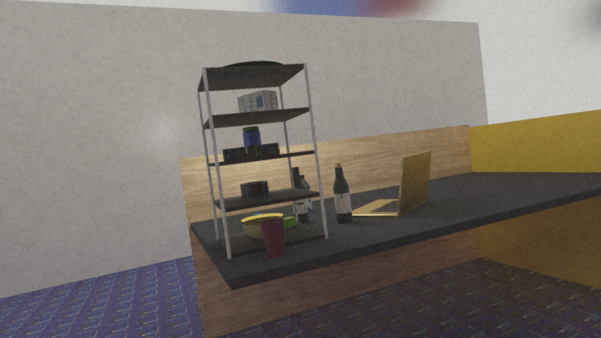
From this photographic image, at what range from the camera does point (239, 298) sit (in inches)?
77.79

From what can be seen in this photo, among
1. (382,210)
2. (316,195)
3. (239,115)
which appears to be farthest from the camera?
(382,210)

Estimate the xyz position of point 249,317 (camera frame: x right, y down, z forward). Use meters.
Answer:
(-0.278, 0.805, 1.996)

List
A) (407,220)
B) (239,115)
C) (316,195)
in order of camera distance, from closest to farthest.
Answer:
(239,115)
(316,195)
(407,220)

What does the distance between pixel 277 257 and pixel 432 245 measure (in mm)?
1723

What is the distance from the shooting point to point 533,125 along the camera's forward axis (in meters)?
2.139

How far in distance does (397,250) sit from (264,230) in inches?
60.53

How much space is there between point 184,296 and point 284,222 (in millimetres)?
1597

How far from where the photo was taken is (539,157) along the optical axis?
6.991 ft

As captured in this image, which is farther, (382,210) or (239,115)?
(382,210)

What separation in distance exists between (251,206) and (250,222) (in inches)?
8.53

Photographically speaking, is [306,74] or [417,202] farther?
[417,202]

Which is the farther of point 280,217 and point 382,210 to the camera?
point 382,210

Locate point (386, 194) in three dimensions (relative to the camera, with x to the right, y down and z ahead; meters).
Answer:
(0.469, 0.141, 2.007)

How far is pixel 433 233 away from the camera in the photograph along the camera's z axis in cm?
114.9

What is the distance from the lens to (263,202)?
113.8 cm

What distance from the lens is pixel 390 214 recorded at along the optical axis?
4.580ft

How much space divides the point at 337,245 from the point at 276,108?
19.97 inches

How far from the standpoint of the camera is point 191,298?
2543 mm

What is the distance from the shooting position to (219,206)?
3.944 feet

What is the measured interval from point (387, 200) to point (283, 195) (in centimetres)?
67.4

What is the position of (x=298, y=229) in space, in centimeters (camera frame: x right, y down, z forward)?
(-0.9, 21.9, 134.4)

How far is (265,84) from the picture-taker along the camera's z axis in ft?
4.501
